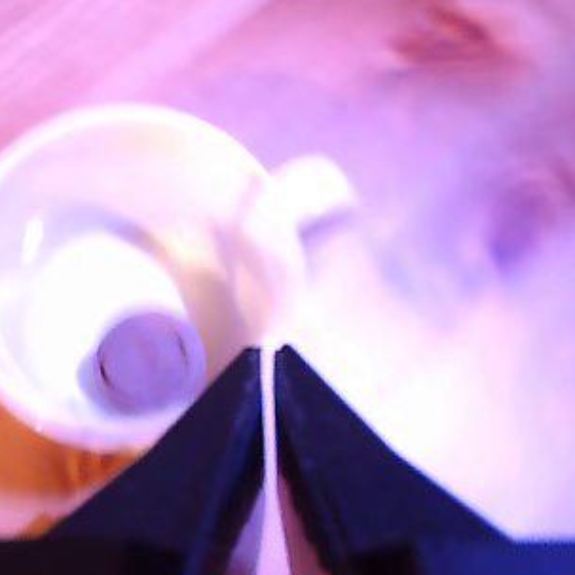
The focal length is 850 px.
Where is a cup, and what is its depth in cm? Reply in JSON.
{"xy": [126, 243], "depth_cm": 27.9}
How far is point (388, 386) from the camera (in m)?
0.282
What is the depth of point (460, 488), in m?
0.272
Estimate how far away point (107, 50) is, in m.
0.314
